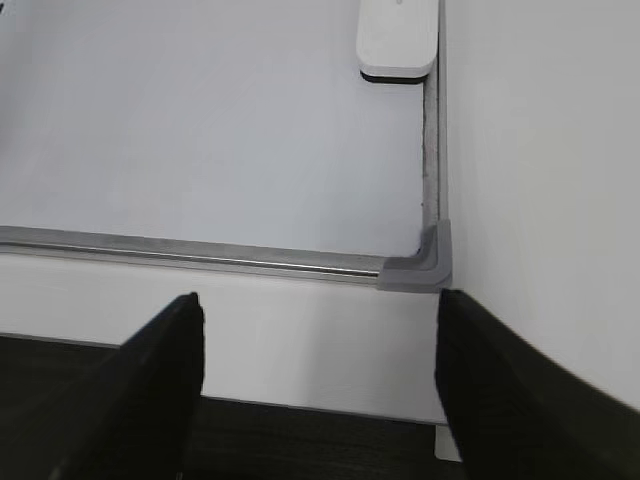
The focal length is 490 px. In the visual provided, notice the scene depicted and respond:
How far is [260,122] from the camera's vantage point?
1.247ft

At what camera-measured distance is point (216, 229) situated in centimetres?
34.1

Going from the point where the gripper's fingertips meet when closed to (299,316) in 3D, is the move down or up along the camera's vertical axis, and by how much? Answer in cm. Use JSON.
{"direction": "down", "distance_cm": 3.6}

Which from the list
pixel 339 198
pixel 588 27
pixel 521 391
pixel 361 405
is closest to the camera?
pixel 521 391

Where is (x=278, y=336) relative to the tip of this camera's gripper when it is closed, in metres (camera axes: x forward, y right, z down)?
(0.190, -0.027, 0.047)

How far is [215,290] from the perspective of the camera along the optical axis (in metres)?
0.327

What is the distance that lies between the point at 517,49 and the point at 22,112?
40.3cm

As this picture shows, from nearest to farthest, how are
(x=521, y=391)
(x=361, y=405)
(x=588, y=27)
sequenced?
1. (x=521, y=391)
2. (x=361, y=405)
3. (x=588, y=27)

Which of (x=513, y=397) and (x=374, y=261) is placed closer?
(x=513, y=397)

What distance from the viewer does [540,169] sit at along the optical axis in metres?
0.352

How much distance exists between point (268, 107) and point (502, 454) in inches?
13.23

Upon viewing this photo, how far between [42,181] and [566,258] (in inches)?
14.70

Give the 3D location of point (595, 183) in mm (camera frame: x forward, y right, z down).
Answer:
(344, 190, -27)

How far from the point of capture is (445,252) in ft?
1.032

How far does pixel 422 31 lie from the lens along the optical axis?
0.394m

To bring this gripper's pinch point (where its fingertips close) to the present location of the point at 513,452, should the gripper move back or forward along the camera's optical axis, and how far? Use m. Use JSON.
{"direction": "back", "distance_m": 0.041}

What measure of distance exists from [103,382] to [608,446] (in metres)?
0.074

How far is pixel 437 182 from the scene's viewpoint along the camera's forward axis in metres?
0.344

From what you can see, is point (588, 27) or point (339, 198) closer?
point (339, 198)

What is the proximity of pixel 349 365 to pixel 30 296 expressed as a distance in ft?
0.716

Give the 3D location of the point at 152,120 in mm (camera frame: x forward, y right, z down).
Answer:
(387, -133, -79)

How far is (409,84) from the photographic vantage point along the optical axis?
0.387 m

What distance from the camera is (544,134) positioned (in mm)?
365

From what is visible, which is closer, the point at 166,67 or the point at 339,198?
the point at 339,198

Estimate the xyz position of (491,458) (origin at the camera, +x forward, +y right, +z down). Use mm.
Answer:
(89, 30, 43)

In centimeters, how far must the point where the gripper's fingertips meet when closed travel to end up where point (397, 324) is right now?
19.9
